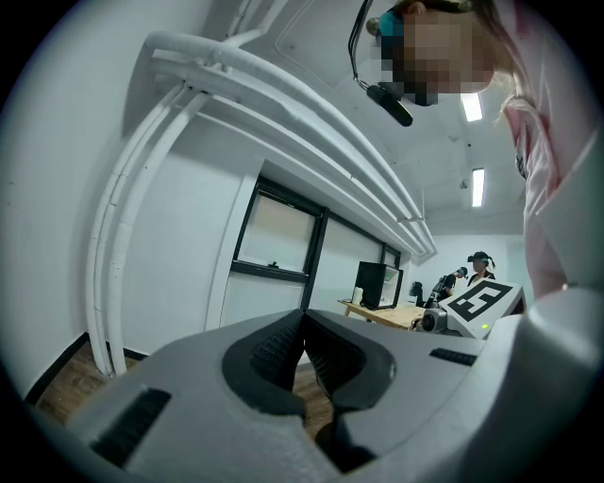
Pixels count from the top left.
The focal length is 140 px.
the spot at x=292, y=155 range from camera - 119.9 centimetres
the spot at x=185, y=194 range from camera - 75.4 centimetres
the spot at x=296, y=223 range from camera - 160.2 centimetres
